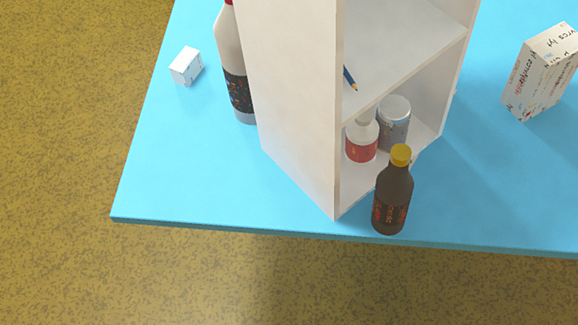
What's the depth of the box @ x=543, y=70 in this frame (cm)? Digits only.
=> 97.4
Say the depth of the bottle @ x=393, y=192. Measure in cm. Digits only.
=> 86.9
Find the depth of pixel x=508, y=93. Measure in cm. Digits only.
=> 109.2
